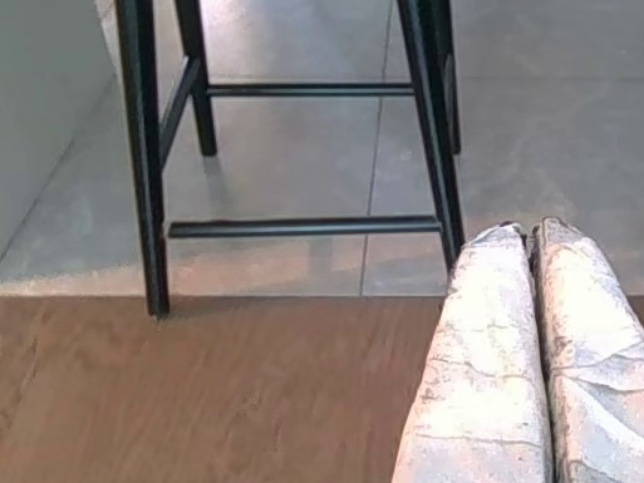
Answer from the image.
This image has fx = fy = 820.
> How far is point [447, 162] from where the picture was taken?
Approximately 969 millimetres
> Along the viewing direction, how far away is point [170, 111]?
Approximately 1129 millimetres
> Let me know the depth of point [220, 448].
Approximately 947 millimetres
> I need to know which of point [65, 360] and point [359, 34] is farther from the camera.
Point [359, 34]
